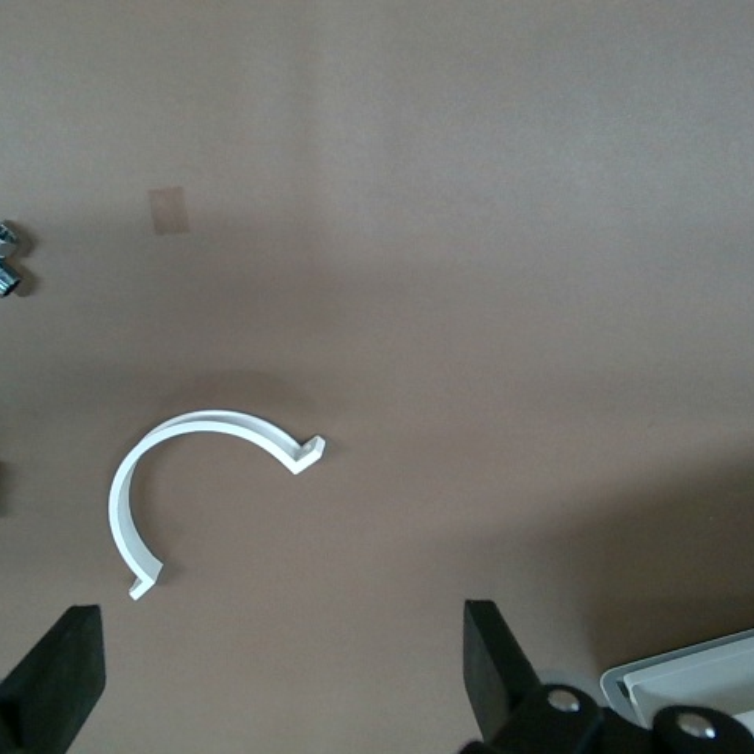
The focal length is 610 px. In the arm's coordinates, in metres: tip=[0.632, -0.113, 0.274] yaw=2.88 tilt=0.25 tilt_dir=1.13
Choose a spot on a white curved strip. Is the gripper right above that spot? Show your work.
White curved strip: pixel (255, 431)
Where the gripper would land: (328, 341)
Offset right in the picture ≈ -0.053 m
Offset up in the picture ≈ -0.063 m
Picture right, in the arm's axes = (cos(yaw), sin(yaw)) = (cos(2.88), sin(2.88)) = (-0.966, 0.259)
Picture up, in the arm's axes = (-sin(yaw), cos(yaw)) = (-0.259, -0.966)
Move = offset right * picture right + offset up * picture up = -0.053 * (-0.966, 0.259) + (-0.063) * (-0.259, -0.966) = (0.068, 0.047) m
New position = tip + move = (0.632, -0.113) + (0.068, 0.047) = (0.700, -0.066) m
Length of the move = sqrt(0.068^2 + 0.047^2) = 0.083 m
Lined up (within 0.02 m)? 0.083 >= 0.02, so no
